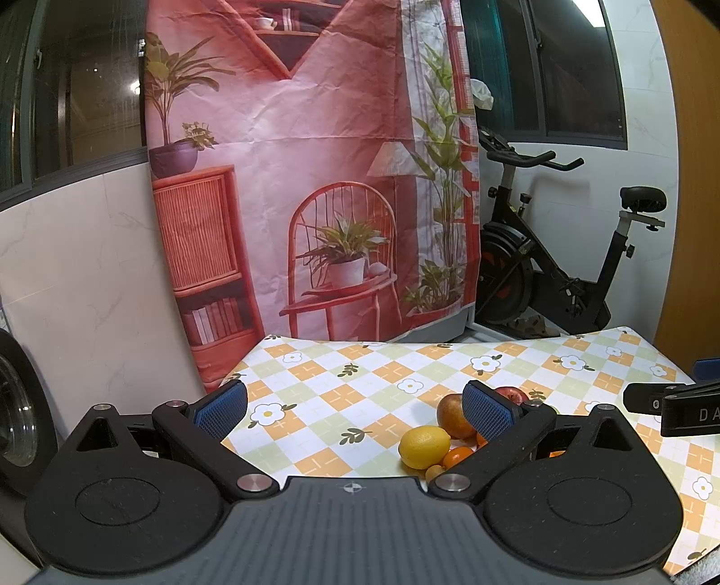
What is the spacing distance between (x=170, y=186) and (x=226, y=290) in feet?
1.040

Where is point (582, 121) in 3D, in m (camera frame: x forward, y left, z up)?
(1.203, -1.140, 0.910)

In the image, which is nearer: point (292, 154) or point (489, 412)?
point (489, 412)

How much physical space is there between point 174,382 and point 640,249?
6.635 feet

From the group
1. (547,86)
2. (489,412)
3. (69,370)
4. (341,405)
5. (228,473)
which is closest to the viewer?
(228,473)

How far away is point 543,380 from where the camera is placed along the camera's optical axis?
20.24 inches

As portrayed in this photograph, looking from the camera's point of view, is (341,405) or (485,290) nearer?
(341,405)

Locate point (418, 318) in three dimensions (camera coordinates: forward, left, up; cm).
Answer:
(134.6, -26.0, -6.0)

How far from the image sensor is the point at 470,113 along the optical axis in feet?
4.012

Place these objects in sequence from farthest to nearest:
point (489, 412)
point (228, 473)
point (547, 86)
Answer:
1. point (547, 86)
2. point (489, 412)
3. point (228, 473)

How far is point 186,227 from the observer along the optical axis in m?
0.750

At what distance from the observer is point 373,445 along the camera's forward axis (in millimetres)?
435

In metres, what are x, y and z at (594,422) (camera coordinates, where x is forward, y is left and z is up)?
(0.073, -0.067, -0.033)

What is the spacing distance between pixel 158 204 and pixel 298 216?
39.6cm

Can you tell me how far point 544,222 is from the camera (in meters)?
1.489

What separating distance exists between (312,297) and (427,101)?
2.771 feet

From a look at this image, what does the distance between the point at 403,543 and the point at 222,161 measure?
0.885 m

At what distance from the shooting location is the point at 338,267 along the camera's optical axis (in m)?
1.064

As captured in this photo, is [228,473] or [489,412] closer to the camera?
[228,473]

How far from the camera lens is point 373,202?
1.071m

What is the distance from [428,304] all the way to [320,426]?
968mm

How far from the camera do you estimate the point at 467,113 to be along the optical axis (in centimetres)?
121.2

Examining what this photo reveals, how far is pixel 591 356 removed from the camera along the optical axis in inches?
21.68
